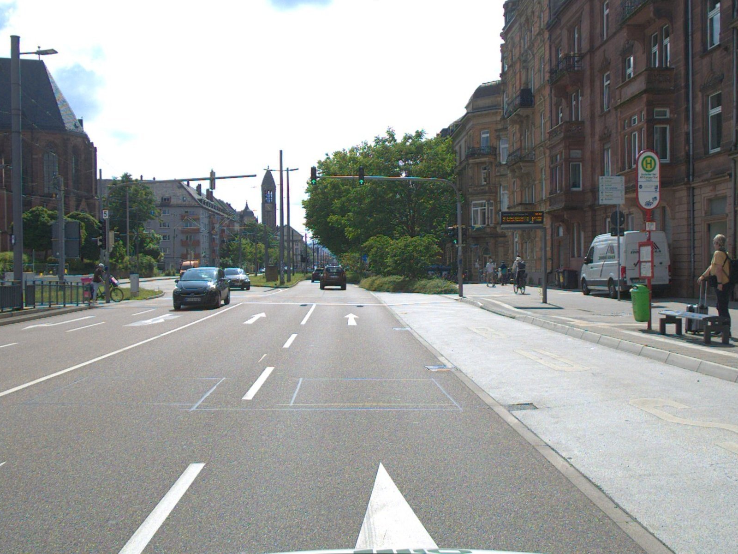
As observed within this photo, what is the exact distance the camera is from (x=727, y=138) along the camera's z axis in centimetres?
2591

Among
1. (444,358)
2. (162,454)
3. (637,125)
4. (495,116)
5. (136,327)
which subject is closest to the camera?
(162,454)

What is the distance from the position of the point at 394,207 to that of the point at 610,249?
44.5 meters

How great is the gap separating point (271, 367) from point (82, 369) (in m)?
2.87

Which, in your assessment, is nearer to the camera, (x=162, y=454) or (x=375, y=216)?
(x=162, y=454)

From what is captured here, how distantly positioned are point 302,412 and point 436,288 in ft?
104

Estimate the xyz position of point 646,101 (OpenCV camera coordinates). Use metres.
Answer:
(11.01, -6.62, 29.46)

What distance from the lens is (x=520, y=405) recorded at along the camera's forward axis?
27.9 feet

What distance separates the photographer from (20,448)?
21.1 ft

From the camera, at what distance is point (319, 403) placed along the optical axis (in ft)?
28.3

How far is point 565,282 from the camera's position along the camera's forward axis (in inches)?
1650

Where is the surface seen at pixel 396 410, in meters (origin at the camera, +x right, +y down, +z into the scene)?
(0.31, 1.39, 8.16)

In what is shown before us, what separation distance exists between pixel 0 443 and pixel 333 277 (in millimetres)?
45947

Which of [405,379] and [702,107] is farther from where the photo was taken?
[702,107]

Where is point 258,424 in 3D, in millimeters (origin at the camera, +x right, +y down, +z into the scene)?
(-1090, 1392, 7397)

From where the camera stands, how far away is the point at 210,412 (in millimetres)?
7936

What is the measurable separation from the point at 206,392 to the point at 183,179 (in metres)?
27.0

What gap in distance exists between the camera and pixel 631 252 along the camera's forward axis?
93.9 ft

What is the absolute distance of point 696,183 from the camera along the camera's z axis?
27882mm

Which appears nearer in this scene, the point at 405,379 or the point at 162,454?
the point at 162,454

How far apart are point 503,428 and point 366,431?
136 centimetres

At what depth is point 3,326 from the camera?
22374mm

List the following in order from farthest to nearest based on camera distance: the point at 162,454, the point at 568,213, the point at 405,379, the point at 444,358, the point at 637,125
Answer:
the point at 568,213
the point at 637,125
the point at 444,358
the point at 405,379
the point at 162,454
